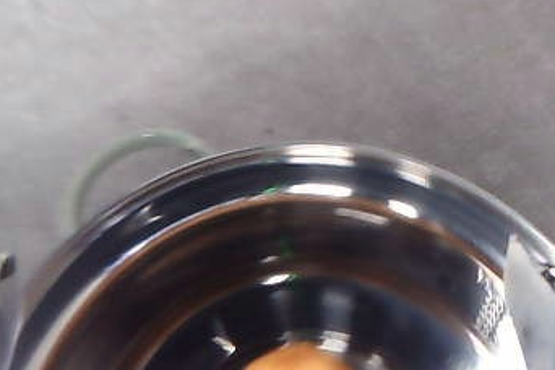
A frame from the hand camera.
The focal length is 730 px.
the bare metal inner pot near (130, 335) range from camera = 30.7 cm
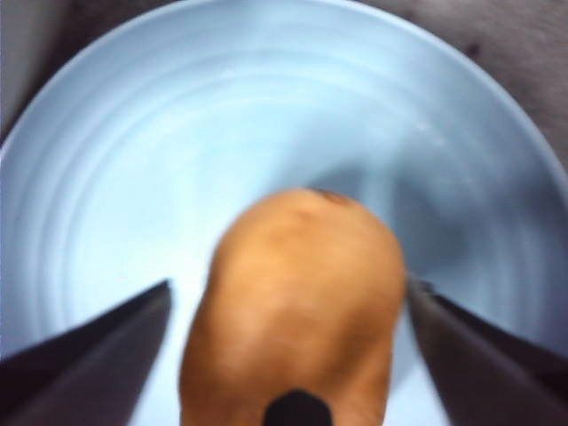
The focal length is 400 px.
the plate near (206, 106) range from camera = 14.2 cm
